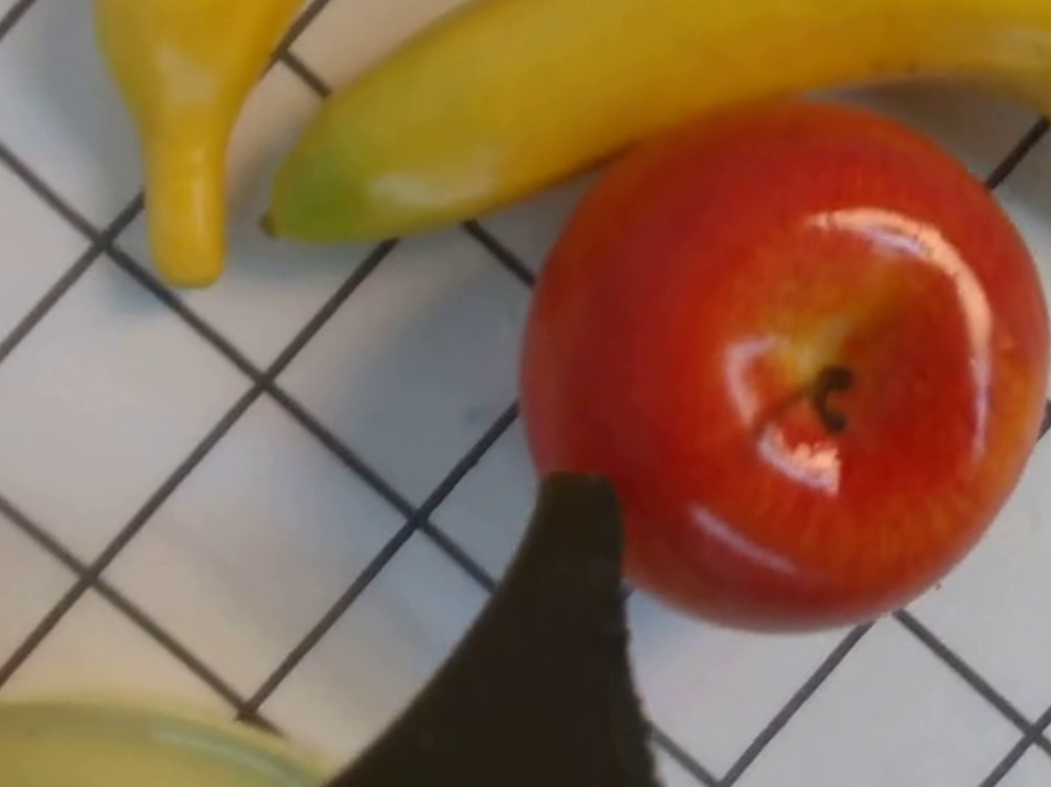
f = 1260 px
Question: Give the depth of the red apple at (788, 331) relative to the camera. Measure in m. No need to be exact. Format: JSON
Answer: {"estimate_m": 0.16}

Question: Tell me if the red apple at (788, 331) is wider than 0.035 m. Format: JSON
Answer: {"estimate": true}

